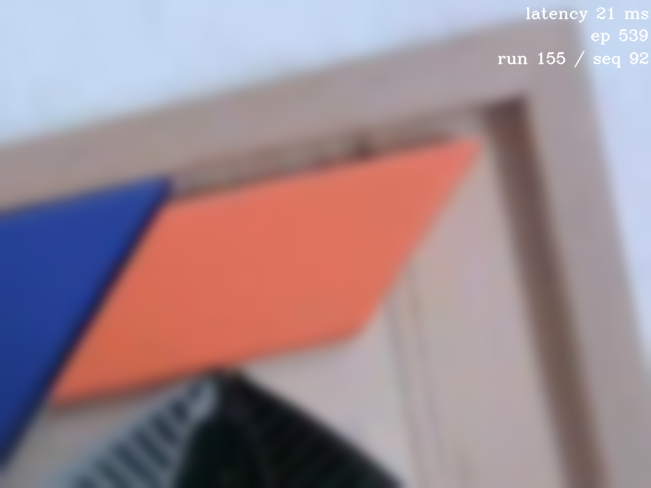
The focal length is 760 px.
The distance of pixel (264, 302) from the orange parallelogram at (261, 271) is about 0.2 inches.
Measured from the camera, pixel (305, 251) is 4.7 inches away.
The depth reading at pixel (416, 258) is 4.9 inches.
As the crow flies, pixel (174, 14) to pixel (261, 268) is 1.6 inches.
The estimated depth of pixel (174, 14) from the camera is 4.6 inches.
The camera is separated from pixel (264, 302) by 4.7 inches.
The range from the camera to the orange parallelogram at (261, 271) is 4.7 inches.
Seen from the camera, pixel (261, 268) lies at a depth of 4.7 inches.
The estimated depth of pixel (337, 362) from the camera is 4.9 inches.
